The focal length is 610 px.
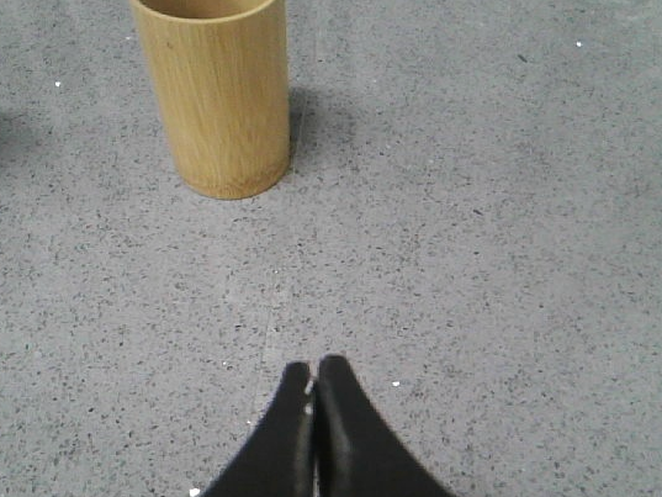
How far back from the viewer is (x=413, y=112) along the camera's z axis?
45.1 cm

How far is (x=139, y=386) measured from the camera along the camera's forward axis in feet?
1.029

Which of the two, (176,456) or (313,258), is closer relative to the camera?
(176,456)

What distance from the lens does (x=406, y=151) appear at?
0.426m

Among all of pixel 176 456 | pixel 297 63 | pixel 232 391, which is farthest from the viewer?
pixel 297 63

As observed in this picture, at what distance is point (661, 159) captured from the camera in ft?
1.406

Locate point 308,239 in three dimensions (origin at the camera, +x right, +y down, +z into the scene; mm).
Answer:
(-14, -5, 375)

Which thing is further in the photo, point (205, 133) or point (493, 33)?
point (493, 33)

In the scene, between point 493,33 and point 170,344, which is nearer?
point 170,344

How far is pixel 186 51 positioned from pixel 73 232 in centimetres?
14.4

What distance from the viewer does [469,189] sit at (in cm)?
40.6

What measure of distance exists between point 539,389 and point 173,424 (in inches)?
7.40

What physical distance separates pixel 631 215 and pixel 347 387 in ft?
1.162

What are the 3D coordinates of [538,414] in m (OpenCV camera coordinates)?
(0.104, 0.084, 0.313)

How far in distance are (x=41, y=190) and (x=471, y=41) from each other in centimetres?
35.3

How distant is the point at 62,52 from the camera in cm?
48.1

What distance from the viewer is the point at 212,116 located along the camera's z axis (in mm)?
333

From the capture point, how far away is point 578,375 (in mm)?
327

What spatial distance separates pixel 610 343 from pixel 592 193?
4.45 inches

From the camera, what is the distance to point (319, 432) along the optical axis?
0.092 meters

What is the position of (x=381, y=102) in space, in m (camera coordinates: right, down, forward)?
(0.038, -0.109, 0.457)

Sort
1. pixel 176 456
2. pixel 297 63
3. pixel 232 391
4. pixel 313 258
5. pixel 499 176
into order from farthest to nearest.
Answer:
1. pixel 297 63
2. pixel 499 176
3. pixel 313 258
4. pixel 232 391
5. pixel 176 456

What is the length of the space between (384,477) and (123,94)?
43.6 centimetres
